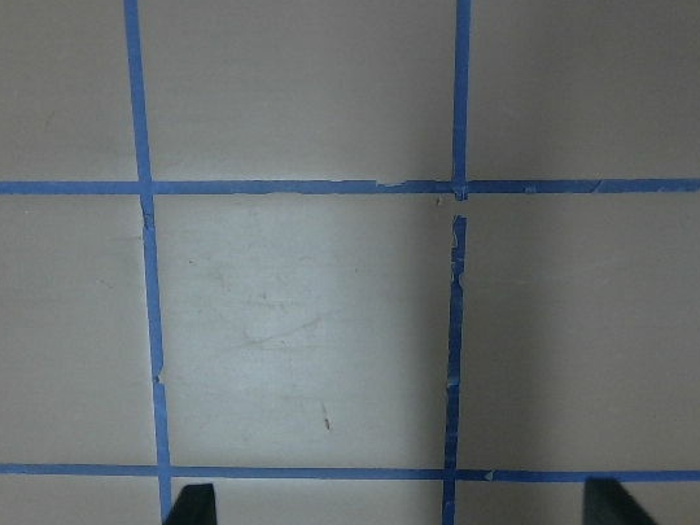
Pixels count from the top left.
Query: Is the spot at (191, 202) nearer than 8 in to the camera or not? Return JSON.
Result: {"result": false}
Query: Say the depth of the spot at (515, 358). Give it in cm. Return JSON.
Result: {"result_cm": 47.9}
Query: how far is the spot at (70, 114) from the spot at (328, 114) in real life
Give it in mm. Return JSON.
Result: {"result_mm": 193}
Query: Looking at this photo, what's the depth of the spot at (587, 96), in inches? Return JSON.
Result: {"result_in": 17.3}
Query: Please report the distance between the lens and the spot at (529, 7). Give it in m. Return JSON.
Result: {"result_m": 0.428}
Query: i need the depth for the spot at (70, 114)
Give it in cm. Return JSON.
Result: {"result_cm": 45.0}
